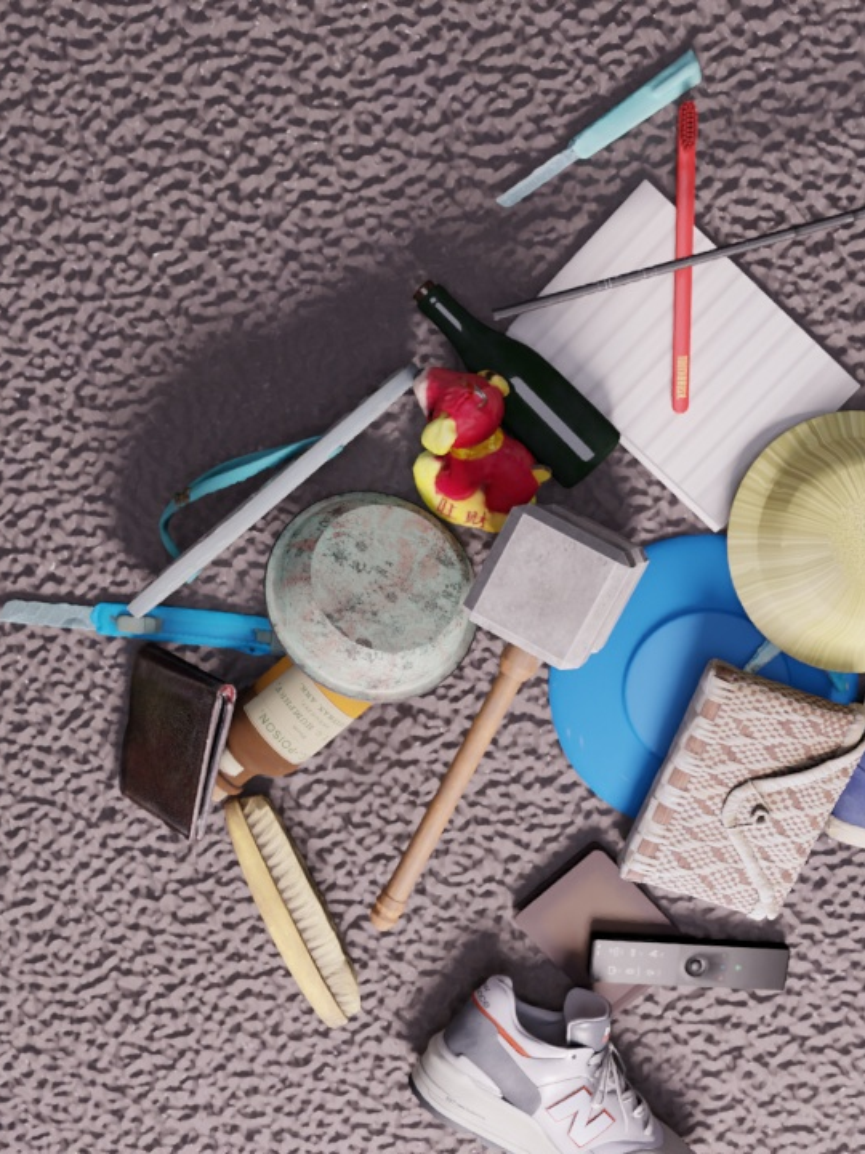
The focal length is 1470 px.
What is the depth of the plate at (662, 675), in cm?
106.8
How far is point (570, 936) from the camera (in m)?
1.098
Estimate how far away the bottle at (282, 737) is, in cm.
106.6
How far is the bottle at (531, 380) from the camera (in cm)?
102.6
